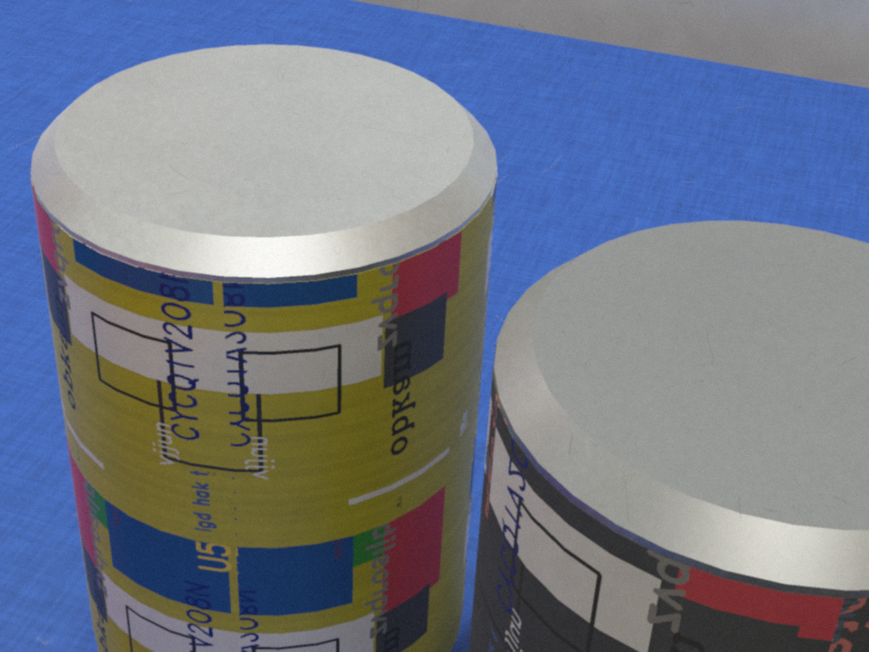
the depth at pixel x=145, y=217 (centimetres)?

About 19.8 cm from the camera.

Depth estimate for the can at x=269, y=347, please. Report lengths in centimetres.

Roughly 20.1 cm from the viewpoint.

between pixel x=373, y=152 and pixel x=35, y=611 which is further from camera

Pixel x=35, y=611 is deeper.

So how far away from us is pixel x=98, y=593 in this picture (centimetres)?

25.2 cm, roughly.

